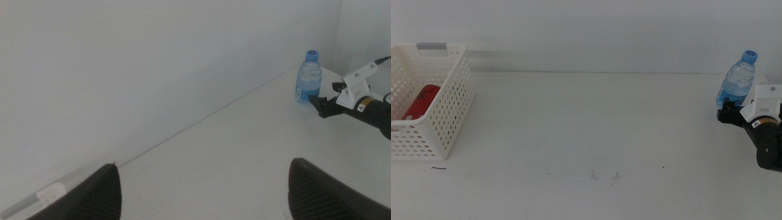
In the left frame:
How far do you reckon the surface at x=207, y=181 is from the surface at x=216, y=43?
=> Somewhere around 35.0 cm.
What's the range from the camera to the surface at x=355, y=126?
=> Roughly 72.1 cm from the viewpoint.
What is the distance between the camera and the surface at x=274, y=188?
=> About 64.0 cm.
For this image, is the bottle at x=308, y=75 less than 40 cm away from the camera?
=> No.
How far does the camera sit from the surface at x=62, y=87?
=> 55.0 cm, roughly.
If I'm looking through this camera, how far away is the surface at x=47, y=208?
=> About 8.2 cm from the camera.
